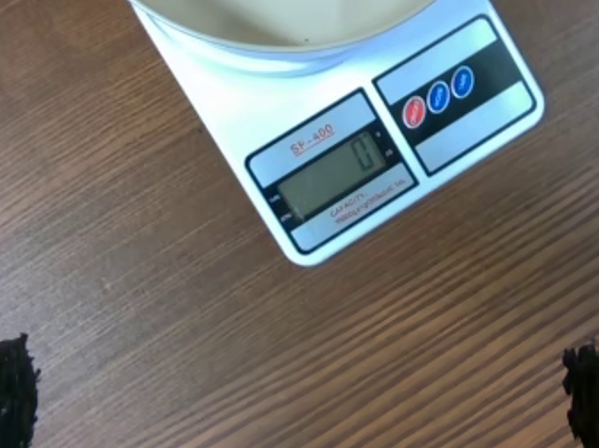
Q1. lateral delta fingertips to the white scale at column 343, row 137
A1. 14 mm to the right.

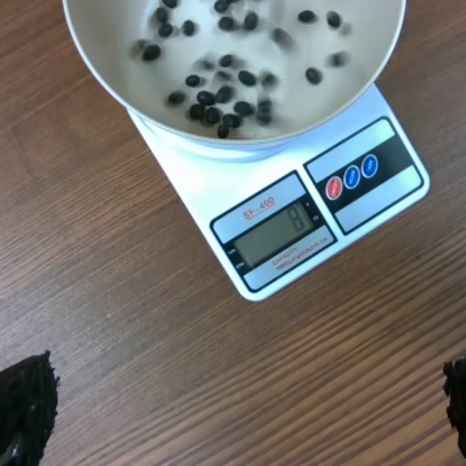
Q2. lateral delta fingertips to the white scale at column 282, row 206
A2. 14 mm to the right.

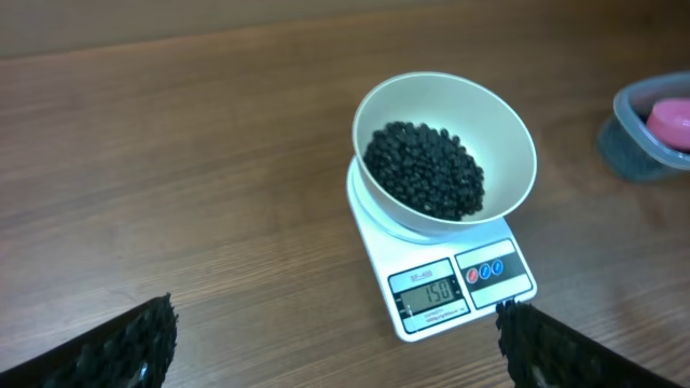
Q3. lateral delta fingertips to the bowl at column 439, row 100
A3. 99 mm to the right.

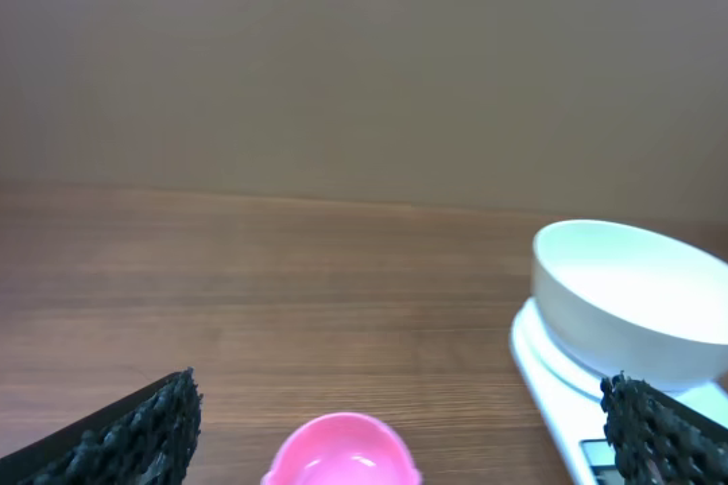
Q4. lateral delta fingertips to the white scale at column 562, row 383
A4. 112 mm to the right.

